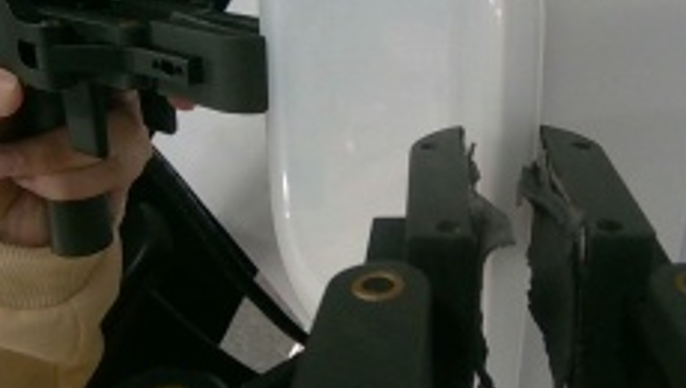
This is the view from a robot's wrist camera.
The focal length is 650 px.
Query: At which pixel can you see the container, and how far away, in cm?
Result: (413, 13), 12.7 cm
